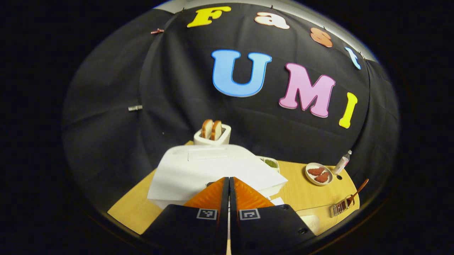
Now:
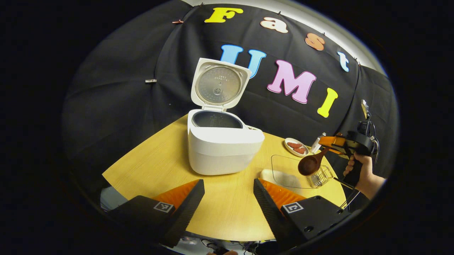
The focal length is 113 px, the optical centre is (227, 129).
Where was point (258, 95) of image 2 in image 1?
[269, 114]
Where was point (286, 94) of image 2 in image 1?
[304, 108]
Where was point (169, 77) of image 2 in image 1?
[156, 101]
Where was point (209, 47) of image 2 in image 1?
[197, 57]
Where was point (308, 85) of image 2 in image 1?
[328, 93]
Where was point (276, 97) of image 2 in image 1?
[291, 114]
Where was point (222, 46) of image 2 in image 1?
[213, 53]
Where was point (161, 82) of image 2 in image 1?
[148, 108]
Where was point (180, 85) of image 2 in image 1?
[170, 109]
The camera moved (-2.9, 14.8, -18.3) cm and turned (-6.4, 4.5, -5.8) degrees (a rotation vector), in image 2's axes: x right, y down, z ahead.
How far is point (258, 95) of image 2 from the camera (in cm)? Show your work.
Match in image 1: (269, 114)
Lens distortion: too large to triangulate
Depth ≈ 79.2 cm
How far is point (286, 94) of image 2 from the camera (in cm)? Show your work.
Match in image 1: (304, 108)
Lens distortion: too large to triangulate
Depth ≈ 74.7 cm
